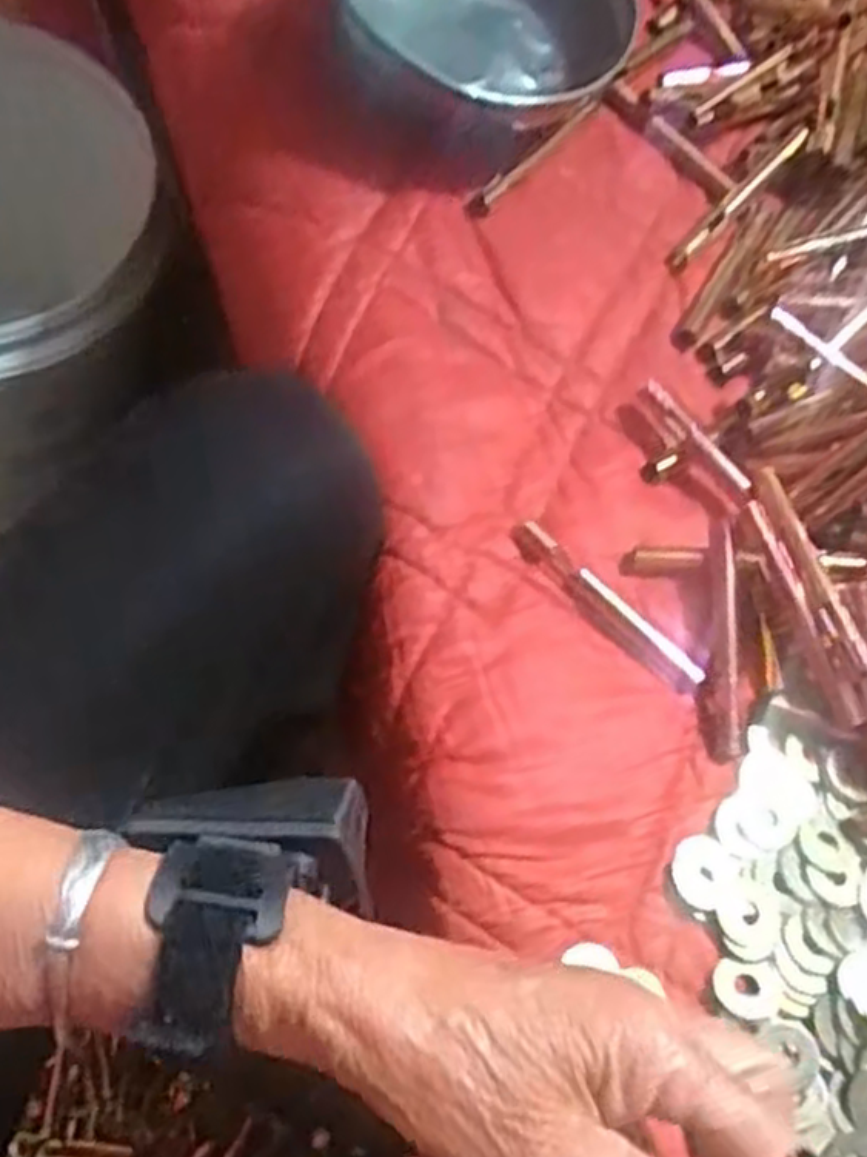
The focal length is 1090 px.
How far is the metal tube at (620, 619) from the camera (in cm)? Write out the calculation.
Endpoints: (513, 529), (700, 691)
Real size ≈ 9.3 cm
Size in pixels = sqrt((700 - 513)^2 + (691 - 529)^2) = 247 px
Distance from the camera = focal length * real size / size in pixels = 1090 * 9.3 / 247 = 41.0 cm
